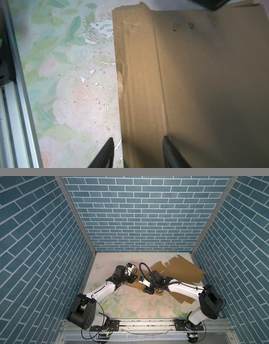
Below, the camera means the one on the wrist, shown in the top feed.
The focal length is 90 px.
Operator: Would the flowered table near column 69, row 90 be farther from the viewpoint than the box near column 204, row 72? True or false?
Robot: true
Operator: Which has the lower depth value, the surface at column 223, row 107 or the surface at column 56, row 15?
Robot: The surface at column 223, row 107 is closer to the camera.
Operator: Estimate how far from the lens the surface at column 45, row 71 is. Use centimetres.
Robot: It's about 20.7 cm away.
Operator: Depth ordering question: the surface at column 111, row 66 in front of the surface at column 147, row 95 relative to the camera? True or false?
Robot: false
